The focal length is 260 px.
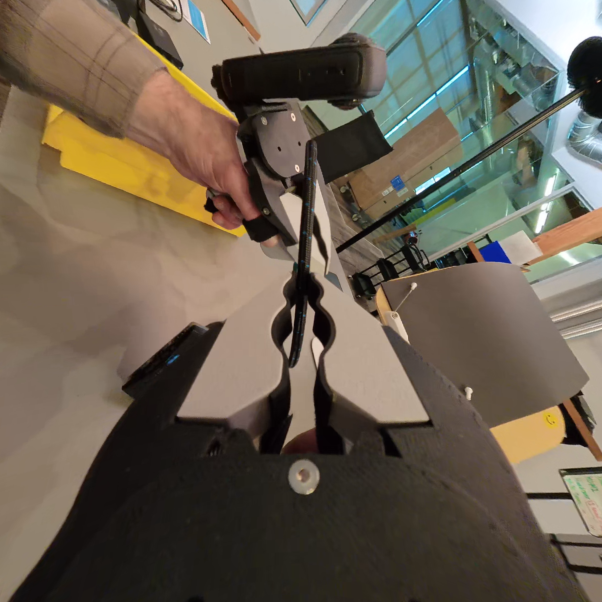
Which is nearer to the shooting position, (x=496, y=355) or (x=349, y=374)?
(x=349, y=374)

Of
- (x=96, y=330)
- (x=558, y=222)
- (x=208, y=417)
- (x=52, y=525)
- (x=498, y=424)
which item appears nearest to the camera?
(x=208, y=417)

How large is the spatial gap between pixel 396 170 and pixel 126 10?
3685 millimetres

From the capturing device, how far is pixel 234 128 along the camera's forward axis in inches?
8.33

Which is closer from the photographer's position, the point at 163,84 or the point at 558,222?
the point at 163,84

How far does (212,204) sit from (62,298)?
173mm

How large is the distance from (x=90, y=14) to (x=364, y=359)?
29.1 cm

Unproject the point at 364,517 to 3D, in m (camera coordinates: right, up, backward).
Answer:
(0.011, -0.038, -0.044)

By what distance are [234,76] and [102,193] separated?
10.27 inches

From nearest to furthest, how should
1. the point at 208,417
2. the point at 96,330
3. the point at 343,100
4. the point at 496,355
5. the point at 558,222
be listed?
1. the point at 208,417
2. the point at 343,100
3. the point at 96,330
4. the point at 496,355
5. the point at 558,222

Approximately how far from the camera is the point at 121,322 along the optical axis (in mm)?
283

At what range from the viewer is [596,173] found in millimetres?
2927

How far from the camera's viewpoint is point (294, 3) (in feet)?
12.217

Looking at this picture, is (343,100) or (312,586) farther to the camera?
(343,100)

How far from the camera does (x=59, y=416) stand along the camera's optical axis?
21.6 centimetres

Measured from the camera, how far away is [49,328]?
0.774ft

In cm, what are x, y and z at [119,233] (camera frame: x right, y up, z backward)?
(-23.0, 8.6, -32.7)

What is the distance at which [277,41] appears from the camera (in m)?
4.044

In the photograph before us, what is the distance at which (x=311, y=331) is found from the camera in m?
0.559

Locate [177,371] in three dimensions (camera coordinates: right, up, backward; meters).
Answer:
(-0.037, -0.021, -0.076)

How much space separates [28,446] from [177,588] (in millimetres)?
257

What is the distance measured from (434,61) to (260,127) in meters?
6.753

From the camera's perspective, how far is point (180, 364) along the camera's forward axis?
3.10 inches
